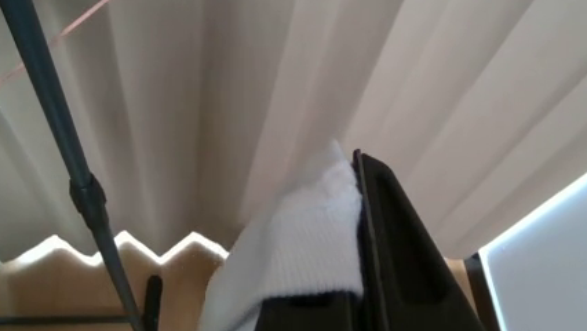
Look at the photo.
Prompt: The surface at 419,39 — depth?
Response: 0.711 m

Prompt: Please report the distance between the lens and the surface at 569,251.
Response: 1.111 m

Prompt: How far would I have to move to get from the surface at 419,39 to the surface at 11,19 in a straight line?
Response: 0.564 m

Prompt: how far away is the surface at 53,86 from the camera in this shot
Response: 0.377 m

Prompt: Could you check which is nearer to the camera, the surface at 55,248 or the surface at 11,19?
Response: the surface at 11,19

